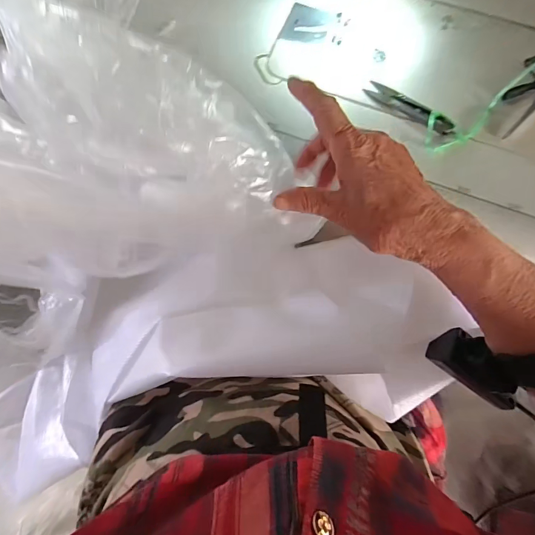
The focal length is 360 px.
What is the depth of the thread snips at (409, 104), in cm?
36.7
